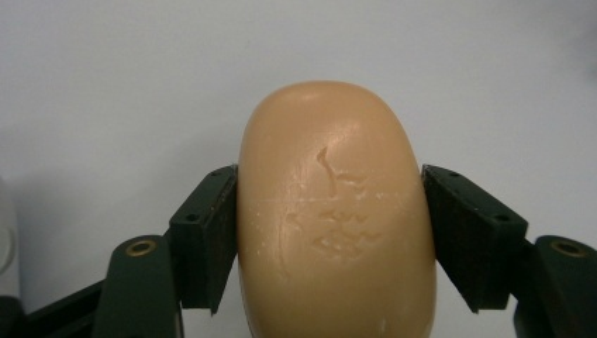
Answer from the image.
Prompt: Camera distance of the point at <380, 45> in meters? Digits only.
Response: 0.237

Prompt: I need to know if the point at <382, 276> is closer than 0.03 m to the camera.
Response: nope

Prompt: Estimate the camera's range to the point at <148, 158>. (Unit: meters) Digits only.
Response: 0.183

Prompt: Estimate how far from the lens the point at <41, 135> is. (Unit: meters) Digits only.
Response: 0.185

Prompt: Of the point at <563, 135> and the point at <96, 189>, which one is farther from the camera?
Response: point at <563, 135>

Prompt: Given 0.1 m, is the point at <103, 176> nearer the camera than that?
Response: nope

